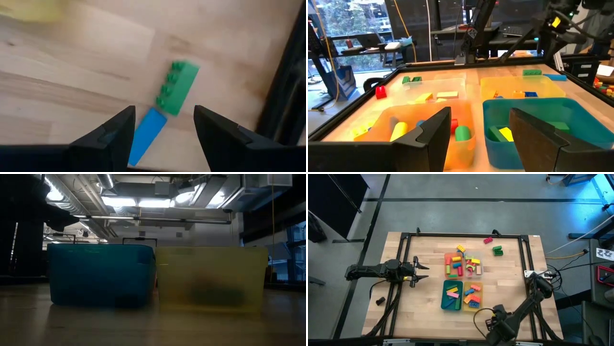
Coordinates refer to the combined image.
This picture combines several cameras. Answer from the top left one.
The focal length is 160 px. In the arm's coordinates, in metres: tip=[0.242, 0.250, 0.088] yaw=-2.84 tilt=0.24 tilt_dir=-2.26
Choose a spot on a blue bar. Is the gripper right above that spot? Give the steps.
Blue bar: pixel (145, 134)
Spot straight below the gripper: (146, 83)
Error right in the image ≈ -0.005 m
Error up in the image ≈ -0.066 m
Image right, in the arm's axes = (cos(yaw), sin(yaw)) = (cos(-2.84), sin(-2.84)) = (-0.955, -0.297)
Image up, in the arm's axes = (-sin(yaw), cos(yaw)) = (0.297, -0.955)
Move = error right * image right + error up * image up = -0.005 * (-0.955, -0.297) + (-0.066) * (0.297, -0.955) = (-0.015, 0.065) m
New position = tip + move = (0.242, 0.250) + (-0.015, 0.065) = (0.227, 0.315) m
Distance to move = sqrt((-0.015)^2 + 0.065^2) = 0.067 m
Lined up (within 0.02 m)? 0.067 >= 0.02, so no
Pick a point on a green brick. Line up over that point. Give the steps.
Green brick: pixel (177, 88)
Spot straight below the gripper: (146, 83)
Error right in the image ≈ 0.029 m
Error up in the image ≈ 0.000 m
Image right, in the arm's axes = (cos(yaw), sin(yaw)) = (cos(-2.84), sin(-2.84)) = (-0.955, -0.297)
Image up, in the arm's axes = (-sin(yaw), cos(yaw)) = (0.297, -0.955)
Move = error right * image right + error up * image up = 0.029 * (-0.955, -0.297) + 0.000 * (0.297, -0.955) = (-0.028, -0.009) m
New position = tip + move = (0.242, 0.250) + (-0.028, -0.009) = (0.214, 0.241) m
Distance to move = sqrt((-0.028)^2 + (-0.009)^2) = 0.029 m
Lined up before the move (within 0.02 m)? 0.029 >= 0.02, so no
